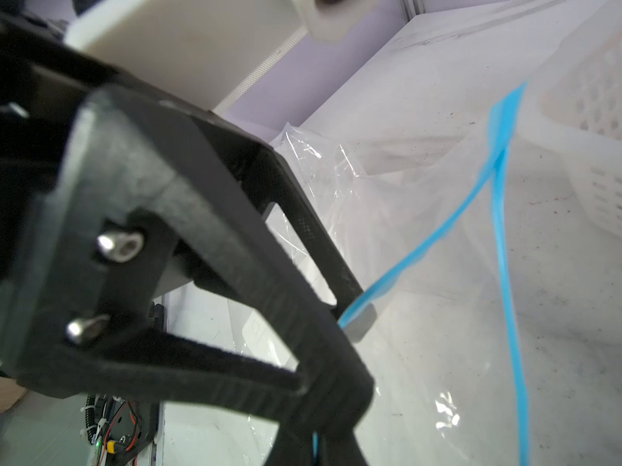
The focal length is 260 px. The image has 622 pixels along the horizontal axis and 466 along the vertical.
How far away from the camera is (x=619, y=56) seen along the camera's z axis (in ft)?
0.49

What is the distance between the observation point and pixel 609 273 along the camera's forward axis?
16.7cm

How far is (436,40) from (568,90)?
1.237 ft

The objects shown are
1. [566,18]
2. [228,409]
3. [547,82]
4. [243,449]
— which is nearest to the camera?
[228,409]

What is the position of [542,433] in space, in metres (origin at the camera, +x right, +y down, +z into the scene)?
(0.129, 0.105, 0.148)

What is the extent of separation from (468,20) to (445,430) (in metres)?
0.54

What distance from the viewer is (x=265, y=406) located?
0.06m

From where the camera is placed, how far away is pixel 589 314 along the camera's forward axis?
0.16 metres

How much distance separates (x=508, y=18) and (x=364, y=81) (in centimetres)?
22.6

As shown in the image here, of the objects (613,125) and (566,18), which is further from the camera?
(566,18)

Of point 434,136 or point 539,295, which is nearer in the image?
point 539,295

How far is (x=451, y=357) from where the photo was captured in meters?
0.19

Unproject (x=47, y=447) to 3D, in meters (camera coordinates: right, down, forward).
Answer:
(-0.396, 0.301, 0.403)

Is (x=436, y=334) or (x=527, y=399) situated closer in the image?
(x=527, y=399)

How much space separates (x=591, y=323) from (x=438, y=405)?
0.10 meters

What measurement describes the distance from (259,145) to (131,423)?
37.7cm

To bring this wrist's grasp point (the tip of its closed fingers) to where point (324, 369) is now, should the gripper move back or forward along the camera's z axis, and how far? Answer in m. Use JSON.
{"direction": "back", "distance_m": 0.038}

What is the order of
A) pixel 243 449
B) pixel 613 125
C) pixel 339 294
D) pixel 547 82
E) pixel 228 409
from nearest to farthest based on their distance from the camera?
1. pixel 228 409
2. pixel 339 294
3. pixel 547 82
4. pixel 613 125
5. pixel 243 449

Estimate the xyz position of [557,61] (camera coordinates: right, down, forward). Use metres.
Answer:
(0.143, -0.094, 0.149)

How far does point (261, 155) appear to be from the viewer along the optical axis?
0.11 m

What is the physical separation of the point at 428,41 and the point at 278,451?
57.5 centimetres

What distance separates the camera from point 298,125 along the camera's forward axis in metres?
0.60

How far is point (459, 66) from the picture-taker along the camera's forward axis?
14.46 inches

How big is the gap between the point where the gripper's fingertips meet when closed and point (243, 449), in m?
0.20

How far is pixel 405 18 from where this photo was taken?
57.2 centimetres

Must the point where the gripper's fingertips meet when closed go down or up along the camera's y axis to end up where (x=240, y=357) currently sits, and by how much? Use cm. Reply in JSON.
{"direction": "up", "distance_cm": 1.9}

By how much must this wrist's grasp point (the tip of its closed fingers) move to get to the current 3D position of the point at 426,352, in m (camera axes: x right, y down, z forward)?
(0.088, 0.036, 0.104)
